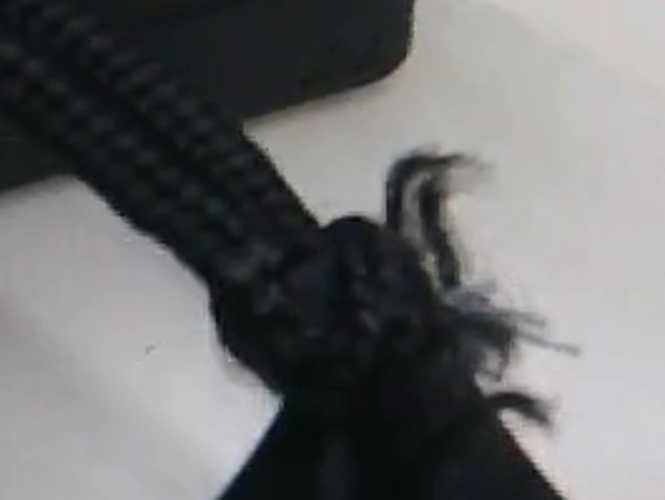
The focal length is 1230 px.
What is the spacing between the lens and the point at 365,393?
0.360ft

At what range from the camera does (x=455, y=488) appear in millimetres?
91

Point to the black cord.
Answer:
(3, 69)

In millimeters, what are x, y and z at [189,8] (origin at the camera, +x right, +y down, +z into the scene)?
(-32, -55, 278)

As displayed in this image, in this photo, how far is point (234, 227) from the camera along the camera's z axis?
11.6 centimetres

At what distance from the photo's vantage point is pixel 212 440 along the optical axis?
302mm

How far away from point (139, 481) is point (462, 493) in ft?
0.71

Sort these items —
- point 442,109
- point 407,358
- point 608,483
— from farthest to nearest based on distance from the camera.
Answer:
point 442,109 > point 608,483 > point 407,358

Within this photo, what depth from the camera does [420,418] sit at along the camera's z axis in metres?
0.10

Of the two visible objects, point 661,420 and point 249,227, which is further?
point 661,420

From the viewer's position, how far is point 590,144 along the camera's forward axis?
1.083ft

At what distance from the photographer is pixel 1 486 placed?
299 millimetres

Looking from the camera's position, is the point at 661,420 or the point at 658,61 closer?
the point at 661,420

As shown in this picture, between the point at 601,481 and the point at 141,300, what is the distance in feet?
0.40

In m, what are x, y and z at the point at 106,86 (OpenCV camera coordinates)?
(-0.021, -0.015, 0.116)

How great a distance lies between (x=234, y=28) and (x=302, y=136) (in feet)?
0.16

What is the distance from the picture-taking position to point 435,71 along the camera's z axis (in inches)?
13.37

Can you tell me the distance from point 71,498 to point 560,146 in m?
0.15
